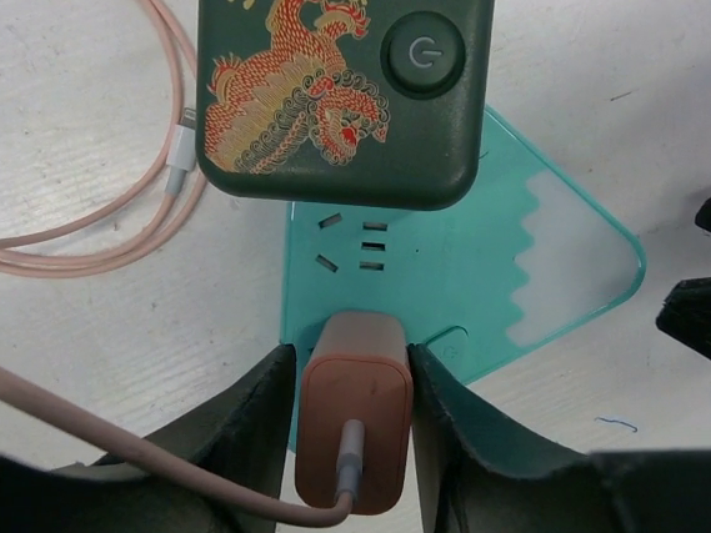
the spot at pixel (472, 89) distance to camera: 9cm
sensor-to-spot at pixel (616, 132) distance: 19cm
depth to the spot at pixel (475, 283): 15cm
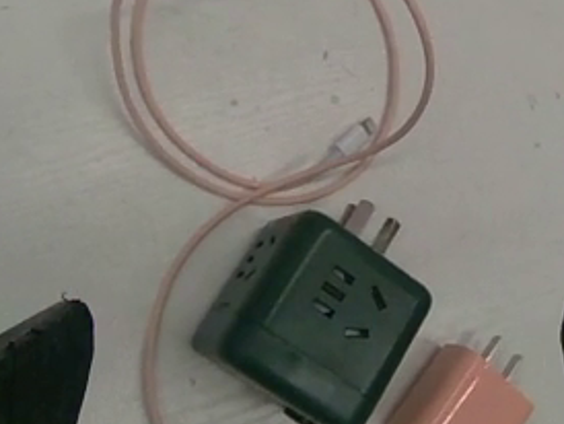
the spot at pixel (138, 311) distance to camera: 30cm
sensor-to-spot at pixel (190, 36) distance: 31cm
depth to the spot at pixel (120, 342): 30cm
